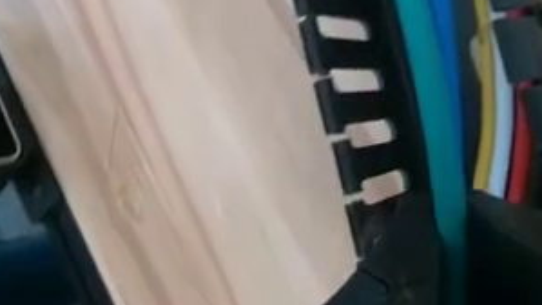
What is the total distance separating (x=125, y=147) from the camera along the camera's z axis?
249 millimetres

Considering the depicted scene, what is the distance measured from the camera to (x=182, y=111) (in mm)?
228

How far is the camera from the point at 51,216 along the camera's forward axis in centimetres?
28.1

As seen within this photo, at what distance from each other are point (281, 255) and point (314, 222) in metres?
0.018

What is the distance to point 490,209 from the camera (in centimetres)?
8.3

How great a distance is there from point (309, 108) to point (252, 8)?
41 mm

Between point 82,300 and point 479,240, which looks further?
point 82,300

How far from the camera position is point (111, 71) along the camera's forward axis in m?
0.250

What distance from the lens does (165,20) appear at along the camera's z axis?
0.751 feet

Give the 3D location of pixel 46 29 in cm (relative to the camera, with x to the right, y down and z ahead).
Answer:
(-9.5, -5.4, 27.4)

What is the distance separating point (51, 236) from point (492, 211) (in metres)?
0.235

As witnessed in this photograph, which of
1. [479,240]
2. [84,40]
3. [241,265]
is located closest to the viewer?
[479,240]

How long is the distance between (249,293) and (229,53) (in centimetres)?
8.5

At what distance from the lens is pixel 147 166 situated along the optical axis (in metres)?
0.242

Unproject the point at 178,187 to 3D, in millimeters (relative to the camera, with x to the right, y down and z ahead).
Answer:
(-33, 13, 233)

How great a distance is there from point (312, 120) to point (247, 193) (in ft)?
0.126

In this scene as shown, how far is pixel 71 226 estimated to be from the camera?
0.277 metres

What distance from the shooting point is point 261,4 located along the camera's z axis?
20.0 cm

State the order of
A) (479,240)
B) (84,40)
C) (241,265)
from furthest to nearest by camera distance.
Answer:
(84,40)
(241,265)
(479,240)

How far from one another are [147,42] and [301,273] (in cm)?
10.6

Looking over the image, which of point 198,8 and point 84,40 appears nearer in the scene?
point 198,8

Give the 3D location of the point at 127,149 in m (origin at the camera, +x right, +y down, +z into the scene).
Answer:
(-0.055, -0.002, 0.249)
